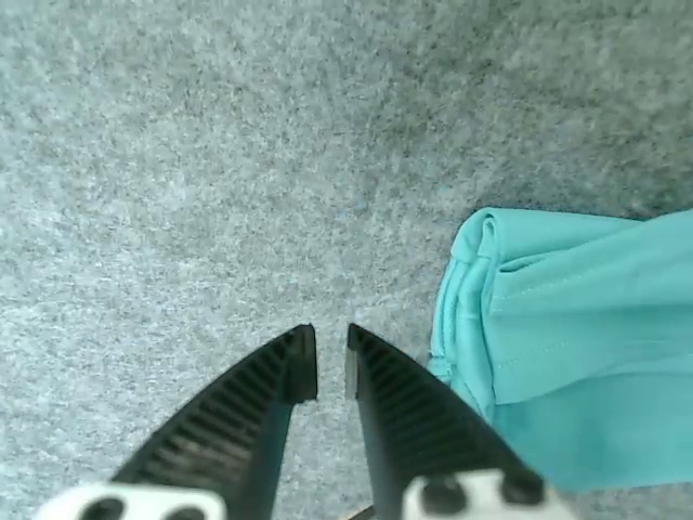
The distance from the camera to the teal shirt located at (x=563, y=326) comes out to 7.3in.
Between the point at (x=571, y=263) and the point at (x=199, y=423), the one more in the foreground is the point at (x=199, y=423).
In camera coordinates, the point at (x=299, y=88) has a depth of 6.1in.
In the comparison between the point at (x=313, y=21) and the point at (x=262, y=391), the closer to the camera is the point at (x=262, y=391).
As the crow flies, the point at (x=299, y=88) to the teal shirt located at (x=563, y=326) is 5.1in.
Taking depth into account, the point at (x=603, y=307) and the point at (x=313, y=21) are 5.6in apart.
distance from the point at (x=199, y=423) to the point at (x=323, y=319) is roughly 4.1in
